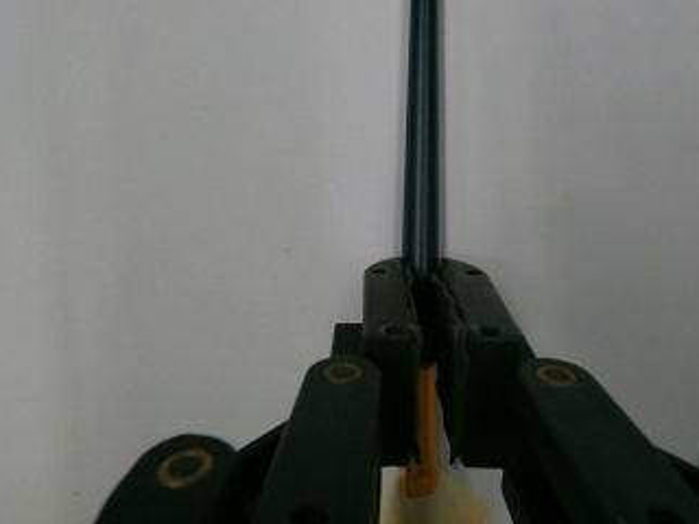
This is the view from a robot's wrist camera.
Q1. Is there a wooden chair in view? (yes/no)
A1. No.

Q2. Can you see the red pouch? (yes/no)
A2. No.

Q3. Can you tell if the spot at pixel (682, 343) is closer to the camera than the spot at pixel (575, 405)? (yes/no)
A3. No.

Q4. Find the rod and give the pixel.
A4. (424, 132)

Q5. In this picture, how far from the camera is the spot at pixel (488, 156)? (Unit: cm)
A5. The depth is 10.8 cm.

